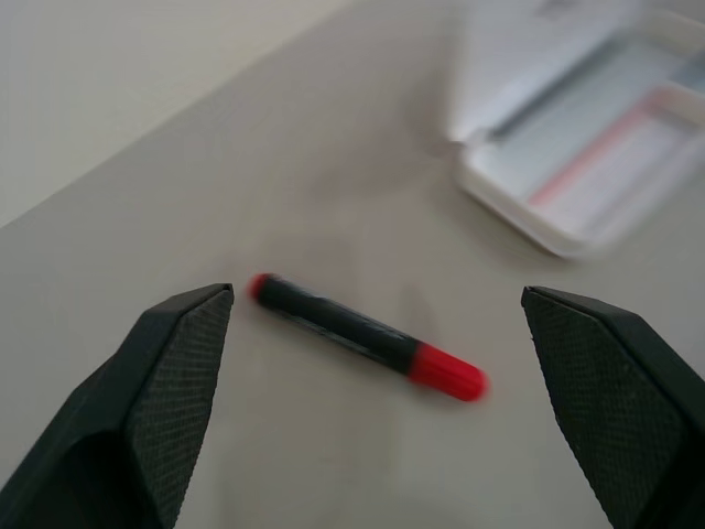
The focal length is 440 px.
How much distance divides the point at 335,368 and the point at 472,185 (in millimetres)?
125

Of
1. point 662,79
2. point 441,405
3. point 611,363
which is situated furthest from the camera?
point 662,79

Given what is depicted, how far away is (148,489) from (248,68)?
1.130 ft

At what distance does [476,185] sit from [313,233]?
0.095 meters

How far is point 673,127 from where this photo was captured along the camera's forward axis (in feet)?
0.833

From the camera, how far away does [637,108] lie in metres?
0.261

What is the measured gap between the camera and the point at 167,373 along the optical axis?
0.218 feet

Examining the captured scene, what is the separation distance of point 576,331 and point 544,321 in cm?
1.3

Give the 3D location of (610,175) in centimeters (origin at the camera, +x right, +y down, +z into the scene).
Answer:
(14.4, -5.1, 24.1)

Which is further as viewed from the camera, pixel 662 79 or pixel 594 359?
pixel 662 79

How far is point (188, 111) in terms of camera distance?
32.5 centimetres

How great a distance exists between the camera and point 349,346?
0.675 ft

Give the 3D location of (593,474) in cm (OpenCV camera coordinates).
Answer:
(4.2, 3.6, 7.4)

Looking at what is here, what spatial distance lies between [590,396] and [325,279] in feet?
0.552

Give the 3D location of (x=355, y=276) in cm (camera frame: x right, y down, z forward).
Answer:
(0.1, 0.5, 23.2)

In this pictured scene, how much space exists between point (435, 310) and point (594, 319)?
141 mm

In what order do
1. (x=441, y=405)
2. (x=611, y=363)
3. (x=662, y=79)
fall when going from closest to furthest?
(x=611, y=363) < (x=441, y=405) < (x=662, y=79)

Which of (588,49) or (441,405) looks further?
(588,49)

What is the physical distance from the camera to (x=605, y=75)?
274 mm

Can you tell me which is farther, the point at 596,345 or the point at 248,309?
the point at 248,309

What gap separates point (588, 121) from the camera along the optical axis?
0.846 ft

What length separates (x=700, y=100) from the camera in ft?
0.842

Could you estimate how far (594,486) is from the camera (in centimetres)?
7.4
